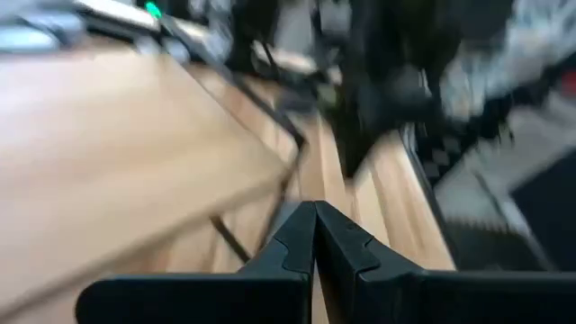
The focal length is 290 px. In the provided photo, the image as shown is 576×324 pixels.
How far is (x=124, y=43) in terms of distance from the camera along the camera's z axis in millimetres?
586

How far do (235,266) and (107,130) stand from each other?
0.853ft

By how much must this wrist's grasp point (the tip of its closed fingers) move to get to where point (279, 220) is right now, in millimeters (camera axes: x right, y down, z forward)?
(-24, 51, 259)

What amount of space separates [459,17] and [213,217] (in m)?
0.301

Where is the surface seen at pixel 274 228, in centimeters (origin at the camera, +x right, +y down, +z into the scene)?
(-2.0, 7.8, 35.7)

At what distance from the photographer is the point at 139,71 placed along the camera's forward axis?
51.8 cm

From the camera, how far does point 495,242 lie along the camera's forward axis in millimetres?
1822

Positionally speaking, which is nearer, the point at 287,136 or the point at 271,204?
the point at 271,204

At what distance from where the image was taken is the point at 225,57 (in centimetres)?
60.0

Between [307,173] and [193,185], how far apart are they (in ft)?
0.557

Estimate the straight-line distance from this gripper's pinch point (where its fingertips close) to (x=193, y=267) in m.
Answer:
0.229

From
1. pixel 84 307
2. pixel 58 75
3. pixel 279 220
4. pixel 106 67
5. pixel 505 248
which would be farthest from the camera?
pixel 505 248

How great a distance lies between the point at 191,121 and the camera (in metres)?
0.458

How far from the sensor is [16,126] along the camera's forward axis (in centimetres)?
35.5

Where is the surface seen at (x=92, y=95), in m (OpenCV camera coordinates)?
(-0.299, -0.104, 0.436)

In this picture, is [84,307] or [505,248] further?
[505,248]

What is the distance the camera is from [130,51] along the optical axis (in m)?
0.559

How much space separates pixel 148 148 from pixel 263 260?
37.9 cm

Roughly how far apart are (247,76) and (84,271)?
1.529 feet

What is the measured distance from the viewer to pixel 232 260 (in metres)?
0.311

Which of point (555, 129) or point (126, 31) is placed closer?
point (126, 31)

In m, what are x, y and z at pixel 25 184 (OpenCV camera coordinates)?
(-0.280, 0.022, 0.305)

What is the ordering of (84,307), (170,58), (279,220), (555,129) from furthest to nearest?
(555,129)
(170,58)
(279,220)
(84,307)

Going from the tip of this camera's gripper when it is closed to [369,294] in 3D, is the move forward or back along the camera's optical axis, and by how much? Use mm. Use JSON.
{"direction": "back", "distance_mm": 57}

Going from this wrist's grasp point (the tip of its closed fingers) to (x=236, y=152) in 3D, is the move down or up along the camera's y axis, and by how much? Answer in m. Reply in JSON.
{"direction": "up", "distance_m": 0.037}

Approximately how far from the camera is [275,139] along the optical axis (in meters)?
0.490

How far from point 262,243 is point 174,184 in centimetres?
13.3
